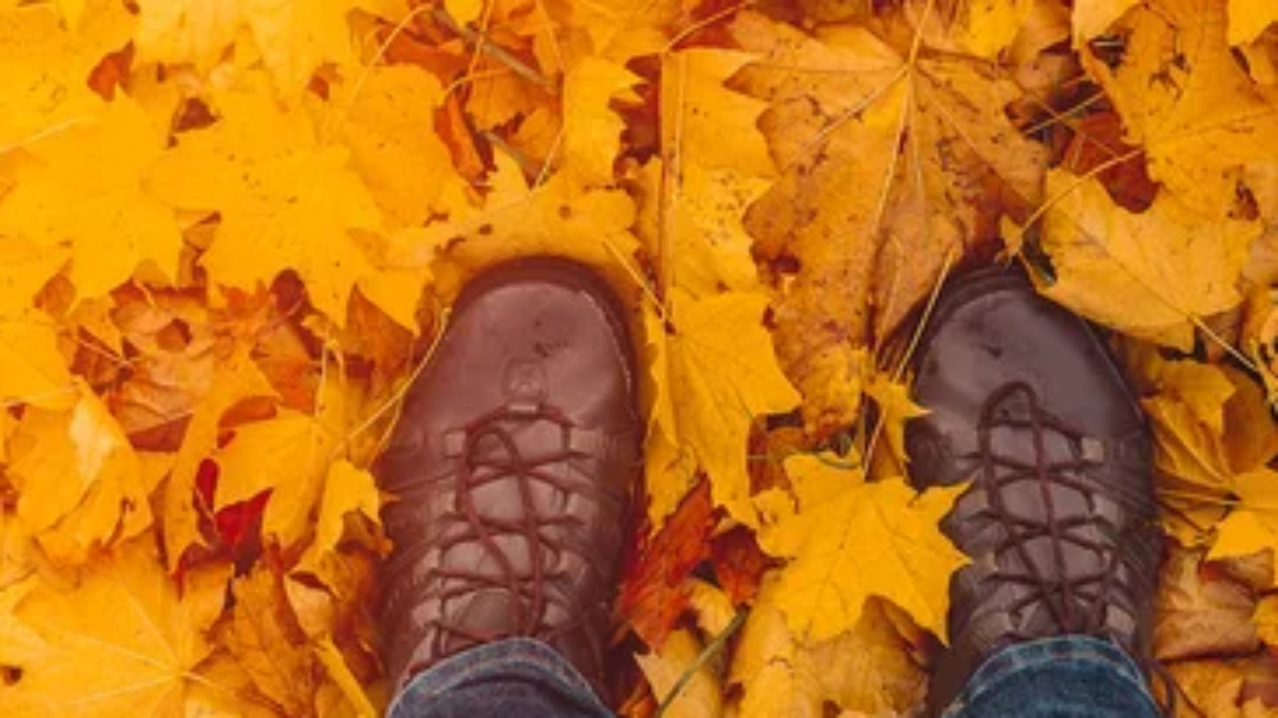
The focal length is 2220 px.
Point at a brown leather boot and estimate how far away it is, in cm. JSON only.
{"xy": [512, 474], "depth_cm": 102.5}
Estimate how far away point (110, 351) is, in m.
0.992
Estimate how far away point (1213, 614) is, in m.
1.003
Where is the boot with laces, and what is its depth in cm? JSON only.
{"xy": [1031, 474], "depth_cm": 101.4}
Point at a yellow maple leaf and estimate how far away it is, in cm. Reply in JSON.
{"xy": [873, 180], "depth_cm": 96.5}
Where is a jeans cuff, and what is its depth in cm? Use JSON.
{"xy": [498, 663], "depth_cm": 98.7}
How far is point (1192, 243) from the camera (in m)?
0.944
